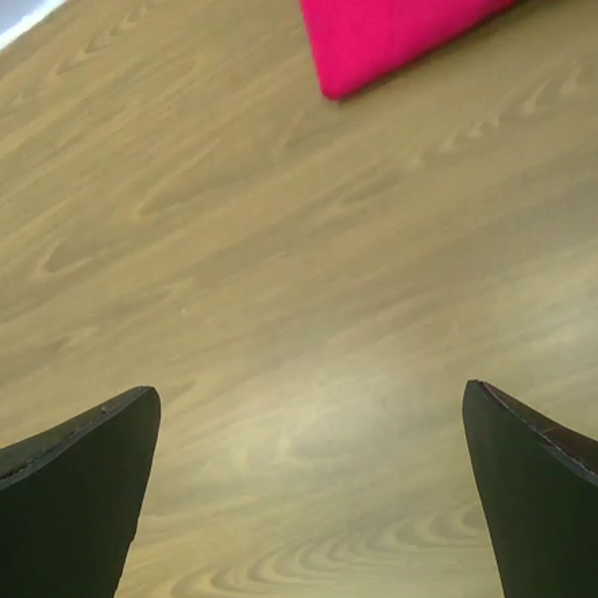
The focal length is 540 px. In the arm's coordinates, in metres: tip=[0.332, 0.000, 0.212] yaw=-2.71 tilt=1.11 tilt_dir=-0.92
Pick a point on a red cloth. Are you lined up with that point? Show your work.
Red cloth: pixel (362, 39)
Spot straight below the gripper: (447, 413)
Gap right in the image: about -0.033 m
Gap up in the image: about 0.232 m
Image right, in the arm's axes = (cos(yaw), sin(yaw)) = (cos(-2.71), sin(-2.71)) = (-0.908, -0.418)
Image up, in the arm's axes = (-sin(yaw), cos(yaw)) = (0.418, -0.908)
Move = gap right * image right + gap up * image up = -0.033 * (-0.908, -0.418) + 0.232 * (0.418, -0.908) = (0.127, -0.197) m
New position = tip + move = (0.332, 0.000) + (0.127, -0.197) = (0.459, -0.197) m
Distance to move = sqrt(0.127^2 + (-0.197)^2) = 0.234 m
Lined up (within 0.02 m)? 0.234 >= 0.02, so no
